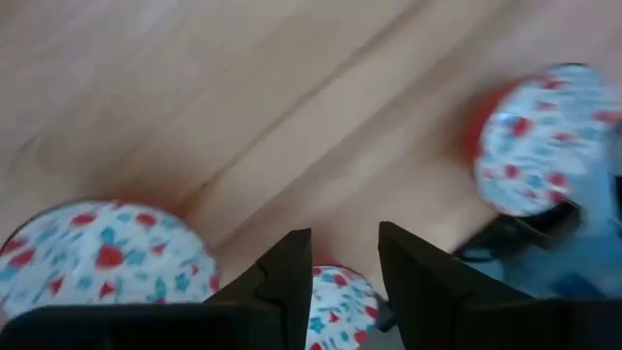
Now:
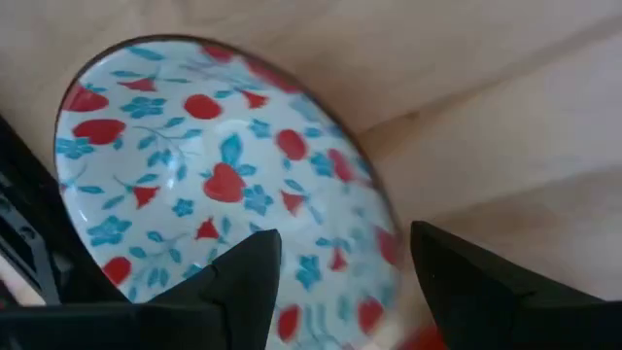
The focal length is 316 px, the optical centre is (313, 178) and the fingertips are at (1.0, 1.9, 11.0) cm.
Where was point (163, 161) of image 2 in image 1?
[62, 259]
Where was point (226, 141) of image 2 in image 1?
[103, 231]
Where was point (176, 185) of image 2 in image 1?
[76, 271]
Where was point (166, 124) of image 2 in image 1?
[61, 237]
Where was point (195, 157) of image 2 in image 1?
[84, 247]
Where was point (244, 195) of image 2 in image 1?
[125, 258]
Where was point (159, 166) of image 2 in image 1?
[60, 263]
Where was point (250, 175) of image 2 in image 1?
[125, 245]
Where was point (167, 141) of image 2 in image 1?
[62, 246]
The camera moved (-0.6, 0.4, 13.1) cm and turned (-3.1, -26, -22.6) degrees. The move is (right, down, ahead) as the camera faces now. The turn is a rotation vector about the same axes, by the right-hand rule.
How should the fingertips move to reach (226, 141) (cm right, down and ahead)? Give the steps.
Match in image 1: (103, 231)
Lens distortion: too large to triangulate
Depth ≈ 14.6 cm
Right of the camera = (x − centre x) × depth ÷ focal length = (226 − 313) × 14.6 ÷ 316 = -4.0 cm
Down from the camera = (y − centre y) × depth ÷ focal length = (141 − 178) × 14.6 ÷ 316 = -1.7 cm
From the fingertips = (right, down, depth) − fingertips = (-4.0, -1.7, 14.6) − (1.0, 1.9, 11.0) = (-5.0, -3.6, 3.6) cm
Between the fingers? no
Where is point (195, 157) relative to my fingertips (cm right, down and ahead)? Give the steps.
Match in image 1: (84, 247)
Lens distortion: too large to triangulate
Depth ≈ 15.3 cm
Right of the camera = (x − centre x) × depth ÷ focal length = (195 − 313) × 15.3 ÷ 316 = -5.7 cm
Down from the camera = (y − centre y) × depth ÷ focal length = (157 − 178) × 15.3 ÷ 316 = -1.0 cm
From the fingertips = (right, down, depth) − fingertips = (-5.7, -1.0, 15.3) − (1.0, 1.9, 11.0) = (-6.7, -2.9, 4.3) cm
Between the fingers? no
